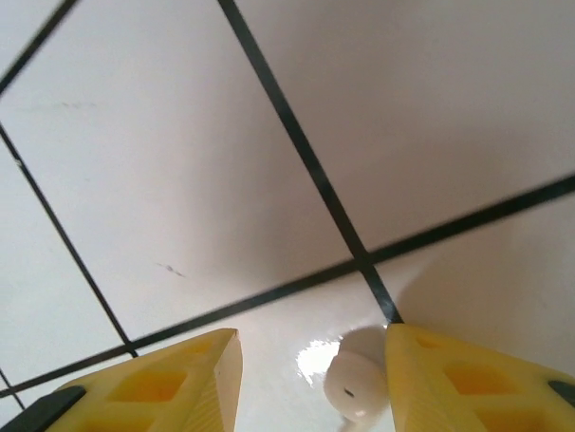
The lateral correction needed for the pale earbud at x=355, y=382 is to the right.
